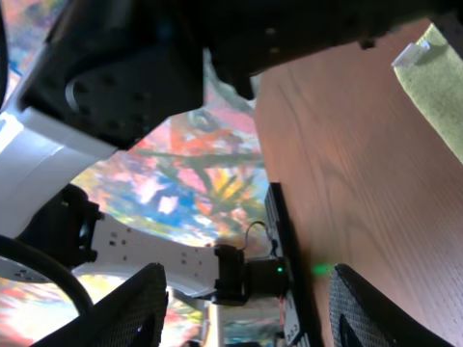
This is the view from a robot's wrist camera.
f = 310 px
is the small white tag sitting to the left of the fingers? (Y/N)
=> N
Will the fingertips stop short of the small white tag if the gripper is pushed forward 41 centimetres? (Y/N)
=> N
